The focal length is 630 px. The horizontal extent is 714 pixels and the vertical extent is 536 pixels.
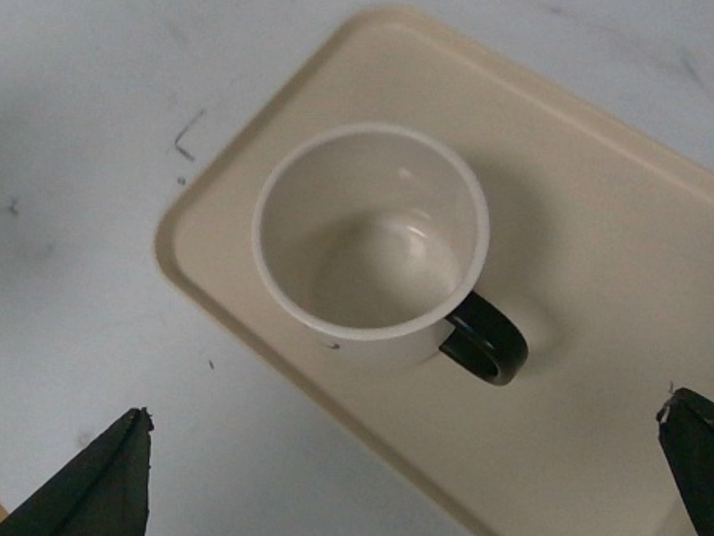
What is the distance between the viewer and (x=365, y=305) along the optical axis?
0.329 m

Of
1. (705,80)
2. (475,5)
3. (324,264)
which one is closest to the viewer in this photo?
(324,264)

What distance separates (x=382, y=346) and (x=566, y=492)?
0.402 ft

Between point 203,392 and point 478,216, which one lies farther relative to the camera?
point 203,392

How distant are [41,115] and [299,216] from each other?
0.715 feet

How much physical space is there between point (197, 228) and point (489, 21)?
0.752ft

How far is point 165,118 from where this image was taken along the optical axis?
382 mm

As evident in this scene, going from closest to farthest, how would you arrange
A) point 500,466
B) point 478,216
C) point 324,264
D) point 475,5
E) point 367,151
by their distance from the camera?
point 478,216 → point 367,151 → point 500,466 → point 324,264 → point 475,5

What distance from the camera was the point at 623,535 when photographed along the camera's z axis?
0.946 ft

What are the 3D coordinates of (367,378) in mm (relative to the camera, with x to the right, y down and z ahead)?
(5, 57, 324)

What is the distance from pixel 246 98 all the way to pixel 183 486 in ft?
0.748

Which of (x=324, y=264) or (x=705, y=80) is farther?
(x=705, y=80)

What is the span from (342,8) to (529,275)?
0.223 m

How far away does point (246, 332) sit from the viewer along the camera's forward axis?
13.09 inches

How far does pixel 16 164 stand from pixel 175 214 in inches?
4.73

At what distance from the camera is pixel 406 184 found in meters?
0.305

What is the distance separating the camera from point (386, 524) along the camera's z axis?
0.296 m

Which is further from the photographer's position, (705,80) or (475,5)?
(475,5)

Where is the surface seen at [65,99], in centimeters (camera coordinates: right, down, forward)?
(-19.0, -10.9, 39.8)

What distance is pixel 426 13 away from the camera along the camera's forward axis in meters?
0.399

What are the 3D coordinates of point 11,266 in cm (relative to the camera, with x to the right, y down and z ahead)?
(-20.2, -0.1, 35.6)

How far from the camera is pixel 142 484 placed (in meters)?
0.097

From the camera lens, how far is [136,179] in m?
0.366
